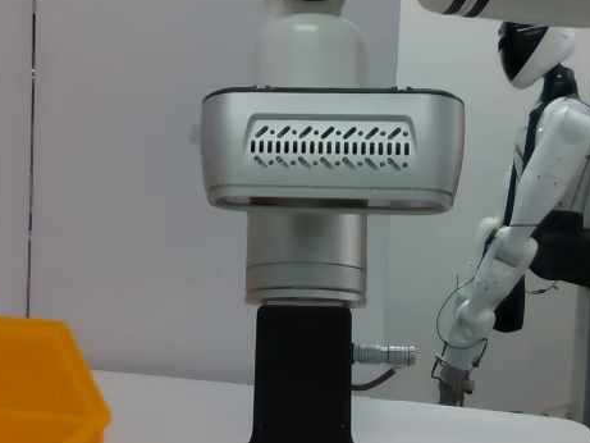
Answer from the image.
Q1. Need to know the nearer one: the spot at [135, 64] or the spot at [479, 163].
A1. The spot at [135, 64].

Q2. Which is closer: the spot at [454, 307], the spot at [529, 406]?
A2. The spot at [454, 307].

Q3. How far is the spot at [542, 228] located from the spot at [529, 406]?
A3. 71 centimetres.

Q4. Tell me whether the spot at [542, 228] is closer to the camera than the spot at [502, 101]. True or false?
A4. True.

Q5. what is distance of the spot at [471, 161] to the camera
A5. 240 centimetres.

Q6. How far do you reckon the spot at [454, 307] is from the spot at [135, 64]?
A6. 132 centimetres.

